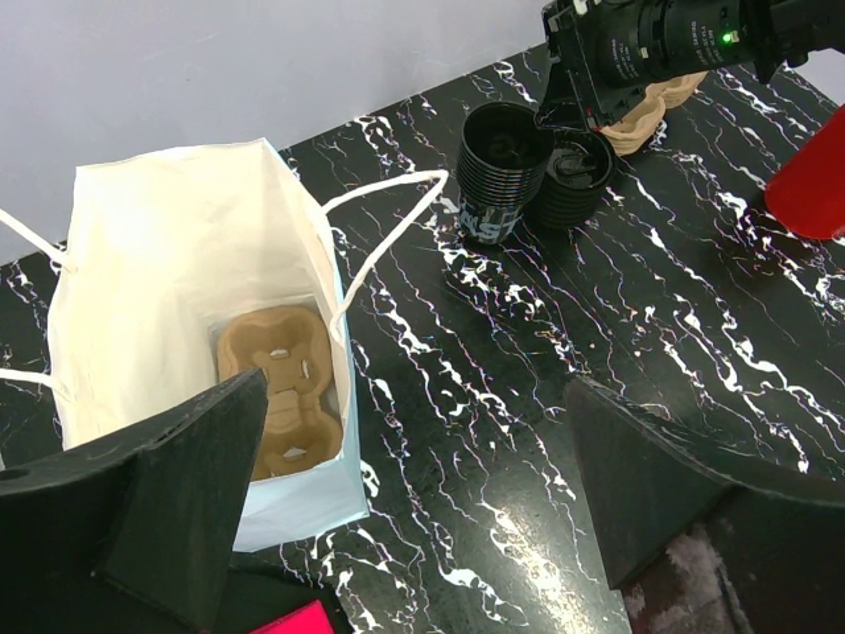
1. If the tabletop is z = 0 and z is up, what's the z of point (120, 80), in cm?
Its height is 16.0 cm.
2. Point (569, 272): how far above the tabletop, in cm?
Its height is 0.0 cm.
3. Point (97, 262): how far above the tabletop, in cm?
Its height is 24.6 cm.
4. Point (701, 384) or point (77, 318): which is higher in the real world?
Point (77, 318) is higher.
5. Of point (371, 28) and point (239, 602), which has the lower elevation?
It's point (239, 602).
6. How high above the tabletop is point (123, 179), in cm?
It's 25.8 cm up.
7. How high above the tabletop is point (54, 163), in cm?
It's 10.2 cm up.
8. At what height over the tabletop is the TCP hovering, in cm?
The drop is 36.5 cm.
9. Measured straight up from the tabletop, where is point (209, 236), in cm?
It's 18.2 cm up.
